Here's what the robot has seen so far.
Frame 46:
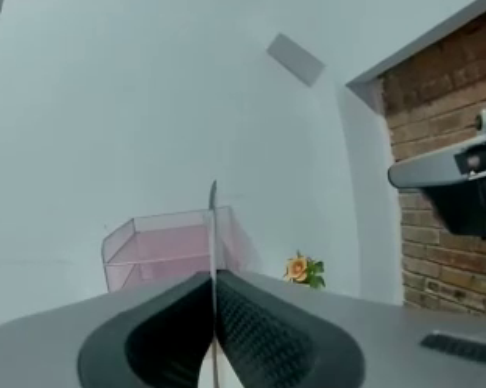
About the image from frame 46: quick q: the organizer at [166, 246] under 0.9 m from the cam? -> yes
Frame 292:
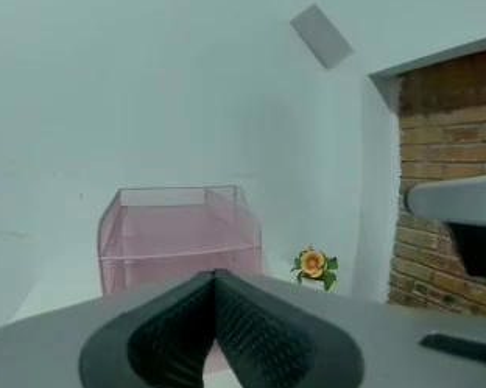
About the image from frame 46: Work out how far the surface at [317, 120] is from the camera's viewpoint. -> Around 0.90 m.
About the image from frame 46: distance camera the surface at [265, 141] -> Roughly 0.85 m from the viewpoint.
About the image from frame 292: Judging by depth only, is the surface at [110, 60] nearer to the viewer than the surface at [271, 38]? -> yes
